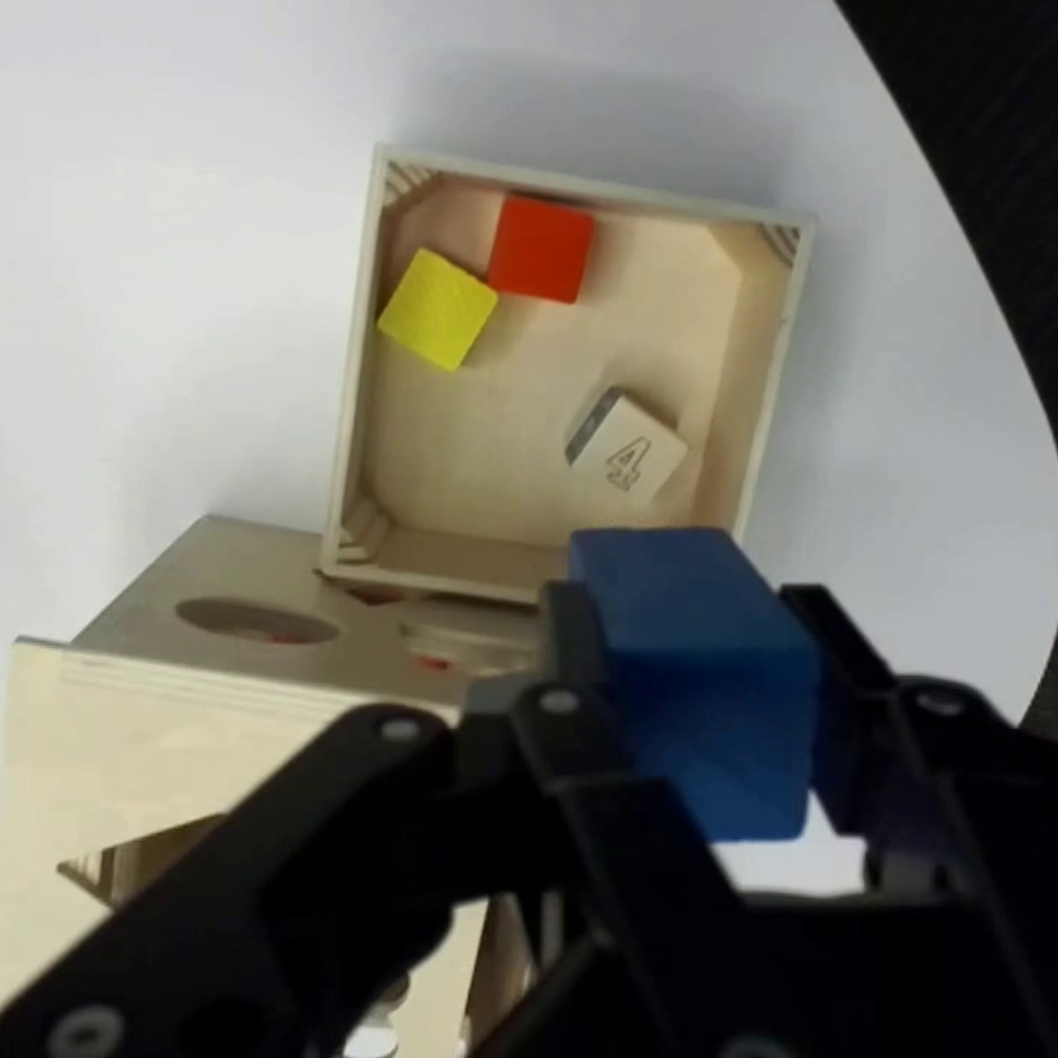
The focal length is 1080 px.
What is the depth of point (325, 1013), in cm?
10.0
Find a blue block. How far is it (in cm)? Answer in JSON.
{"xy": [711, 676], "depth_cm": 14.3}
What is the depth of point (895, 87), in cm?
107.8
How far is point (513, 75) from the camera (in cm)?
36.3
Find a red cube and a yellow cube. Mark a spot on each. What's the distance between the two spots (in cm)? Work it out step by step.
Red cube: at (544, 252), depth ≈ 34.8 cm
Yellow cube: at (438, 310), depth ≈ 35.0 cm
Offset across the image ≈ 3.9 cm
Depth offset = 35.0 − 34.8 = 0.2 cm
Distance = √(offset across the image² + depth offset²) = √(3.9² + 0.2²) = 3.9 cm
